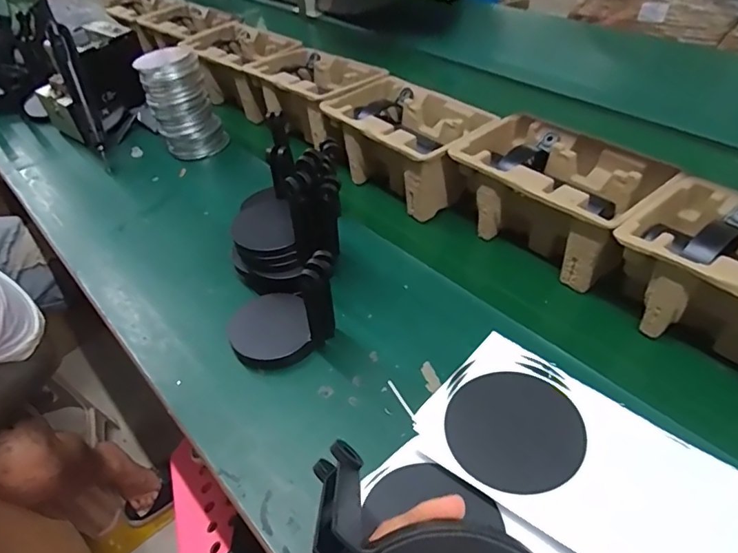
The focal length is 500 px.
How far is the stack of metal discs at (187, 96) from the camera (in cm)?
84.5
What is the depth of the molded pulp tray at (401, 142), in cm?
73.3
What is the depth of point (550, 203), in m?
0.57
